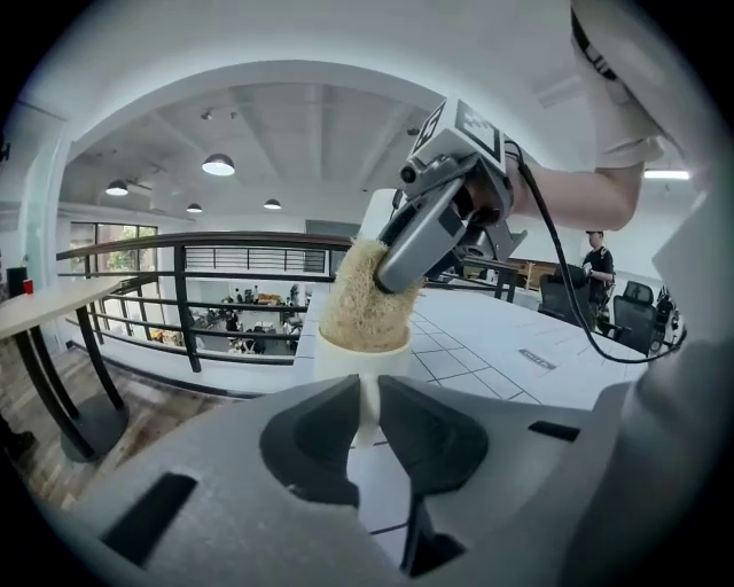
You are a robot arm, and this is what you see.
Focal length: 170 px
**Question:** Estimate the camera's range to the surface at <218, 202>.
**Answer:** Approx. 4648 millimeters.

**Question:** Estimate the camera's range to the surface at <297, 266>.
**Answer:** Approx. 6393 millimeters.

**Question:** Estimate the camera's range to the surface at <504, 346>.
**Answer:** Approx. 314 millimeters.

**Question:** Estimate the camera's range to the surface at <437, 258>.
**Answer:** Approx. 124 millimeters.

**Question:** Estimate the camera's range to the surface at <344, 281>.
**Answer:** Approx. 126 millimeters.

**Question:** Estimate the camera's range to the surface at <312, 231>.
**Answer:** Approx. 6267 millimeters.

